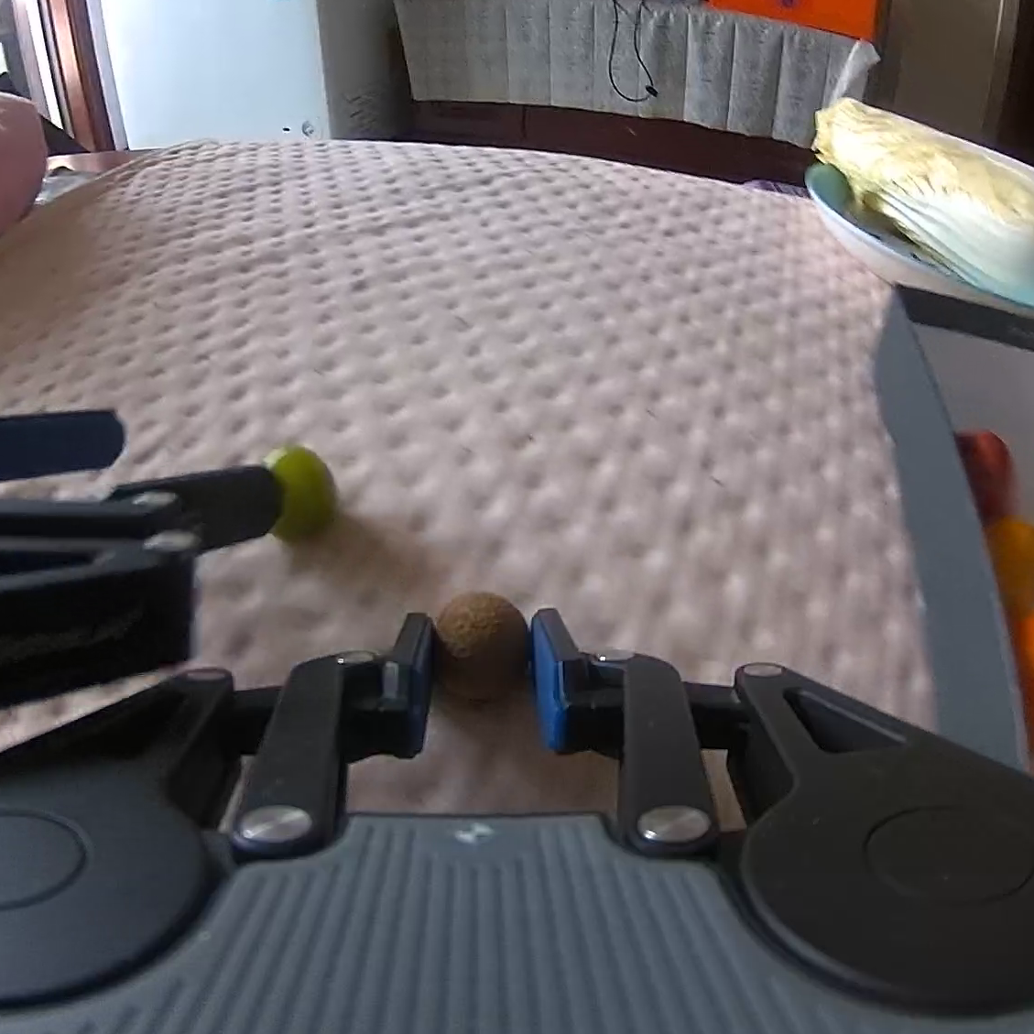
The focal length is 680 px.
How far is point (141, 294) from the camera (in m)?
0.34
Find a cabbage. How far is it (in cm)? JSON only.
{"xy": [982, 215], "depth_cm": 27.7}
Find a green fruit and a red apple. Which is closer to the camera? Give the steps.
Green fruit: pixel (310, 500), depth ≈ 19.7 cm
Red apple: pixel (982, 451), depth ≈ 16.9 cm
Comparison: 16.9 < 19.7
Answer: red apple
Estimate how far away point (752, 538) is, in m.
0.20
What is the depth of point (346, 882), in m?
0.05
